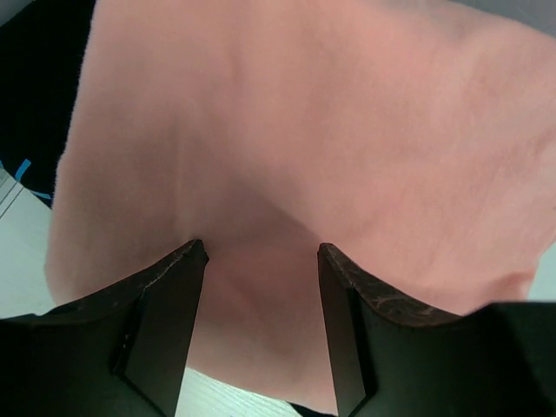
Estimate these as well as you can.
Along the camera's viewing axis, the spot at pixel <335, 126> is 16.0 centimetres out.
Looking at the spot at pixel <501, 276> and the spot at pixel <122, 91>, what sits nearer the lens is the spot at pixel <122, 91>.
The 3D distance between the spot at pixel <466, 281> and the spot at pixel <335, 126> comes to 10.8 centimetres.
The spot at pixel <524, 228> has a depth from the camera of 17.3 centimetres.
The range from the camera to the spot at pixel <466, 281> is 17.8 centimetres.
